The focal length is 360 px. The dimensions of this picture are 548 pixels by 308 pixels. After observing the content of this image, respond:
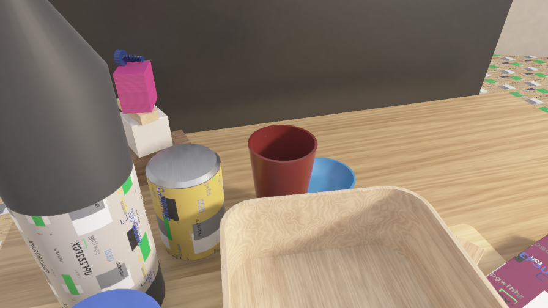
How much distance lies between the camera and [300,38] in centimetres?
65.5

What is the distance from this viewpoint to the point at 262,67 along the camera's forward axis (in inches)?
26.20

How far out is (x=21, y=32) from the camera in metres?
0.19

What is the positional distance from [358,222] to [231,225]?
13.9cm

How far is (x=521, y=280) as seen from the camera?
35.5cm

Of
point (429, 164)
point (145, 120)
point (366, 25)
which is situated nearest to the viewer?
point (145, 120)

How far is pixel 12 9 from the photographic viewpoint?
18.8cm

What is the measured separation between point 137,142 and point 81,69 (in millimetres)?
254

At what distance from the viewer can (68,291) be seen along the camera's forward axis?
0.918 ft

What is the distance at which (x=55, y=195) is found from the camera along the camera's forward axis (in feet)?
0.74

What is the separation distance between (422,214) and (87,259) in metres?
0.30

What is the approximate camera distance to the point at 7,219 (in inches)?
53.51

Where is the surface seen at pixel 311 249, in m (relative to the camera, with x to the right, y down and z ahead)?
(0.042, 0.106, 0.401)

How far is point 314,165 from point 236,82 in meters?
0.24

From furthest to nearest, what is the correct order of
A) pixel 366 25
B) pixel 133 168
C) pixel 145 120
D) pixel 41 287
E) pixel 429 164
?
pixel 366 25 → pixel 429 164 → pixel 145 120 → pixel 41 287 → pixel 133 168

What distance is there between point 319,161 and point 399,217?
0.16 meters

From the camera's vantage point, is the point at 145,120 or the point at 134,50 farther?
the point at 134,50

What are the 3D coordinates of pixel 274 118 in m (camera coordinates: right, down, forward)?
(0.002, -0.073, 0.734)

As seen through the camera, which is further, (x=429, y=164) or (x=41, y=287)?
(x=429, y=164)

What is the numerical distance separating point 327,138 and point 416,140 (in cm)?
14.8

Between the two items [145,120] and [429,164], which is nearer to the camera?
[145,120]

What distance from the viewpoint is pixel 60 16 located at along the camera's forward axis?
0.21 m

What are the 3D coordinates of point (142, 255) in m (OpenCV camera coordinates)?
(-0.110, 0.085, 0.303)
